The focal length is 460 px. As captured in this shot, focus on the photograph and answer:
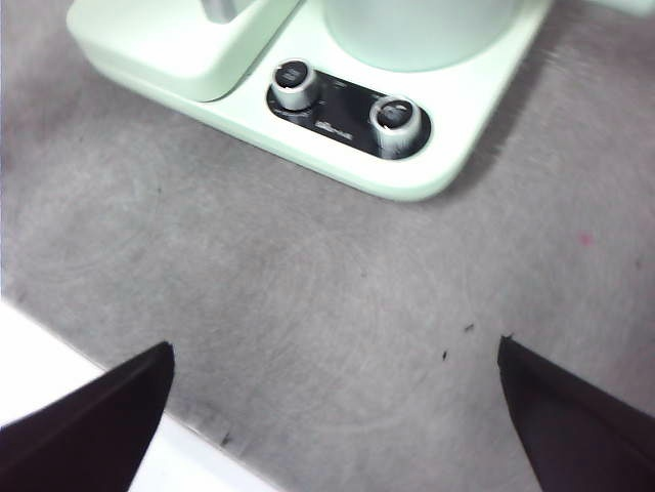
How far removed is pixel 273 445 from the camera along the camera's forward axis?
12.29 inches

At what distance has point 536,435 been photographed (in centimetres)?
10.2

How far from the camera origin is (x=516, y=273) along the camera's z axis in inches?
13.11

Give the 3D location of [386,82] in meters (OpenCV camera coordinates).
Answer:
(0.038, -0.122, 0.349)

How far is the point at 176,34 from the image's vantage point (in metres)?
0.357

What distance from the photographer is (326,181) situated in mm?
387

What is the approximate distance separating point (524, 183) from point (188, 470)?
1.050ft

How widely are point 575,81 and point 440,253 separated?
0.627 feet

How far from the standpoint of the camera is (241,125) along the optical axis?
14.13 inches

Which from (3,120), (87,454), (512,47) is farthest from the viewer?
(3,120)

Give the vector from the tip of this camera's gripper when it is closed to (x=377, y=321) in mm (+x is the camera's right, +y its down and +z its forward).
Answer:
(29, 26, 212)

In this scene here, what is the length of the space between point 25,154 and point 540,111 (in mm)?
478

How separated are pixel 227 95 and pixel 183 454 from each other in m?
0.268

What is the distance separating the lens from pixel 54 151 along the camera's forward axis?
447mm

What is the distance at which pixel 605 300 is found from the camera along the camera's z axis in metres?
0.316

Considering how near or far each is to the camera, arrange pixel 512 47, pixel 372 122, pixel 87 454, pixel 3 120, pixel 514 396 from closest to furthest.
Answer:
pixel 87 454 < pixel 514 396 < pixel 372 122 < pixel 512 47 < pixel 3 120

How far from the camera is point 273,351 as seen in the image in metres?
0.338

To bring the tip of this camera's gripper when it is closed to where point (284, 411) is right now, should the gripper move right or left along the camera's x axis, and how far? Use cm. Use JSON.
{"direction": "left", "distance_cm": 3.7}

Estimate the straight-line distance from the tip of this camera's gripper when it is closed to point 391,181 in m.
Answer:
0.211

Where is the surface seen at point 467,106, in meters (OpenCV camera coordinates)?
(0.094, -0.099, 0.330)

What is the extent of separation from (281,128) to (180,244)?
13.0 centimetres

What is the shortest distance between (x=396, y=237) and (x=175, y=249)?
0.599 feet

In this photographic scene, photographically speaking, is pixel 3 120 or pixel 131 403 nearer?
pixel 131 403

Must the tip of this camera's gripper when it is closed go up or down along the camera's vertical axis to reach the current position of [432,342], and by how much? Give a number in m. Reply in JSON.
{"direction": "down", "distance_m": 0.039}

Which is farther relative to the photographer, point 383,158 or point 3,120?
point 3,120

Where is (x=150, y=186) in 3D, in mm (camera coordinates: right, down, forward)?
(-165, -52, 414)

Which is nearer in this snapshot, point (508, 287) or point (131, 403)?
point (131, 403)
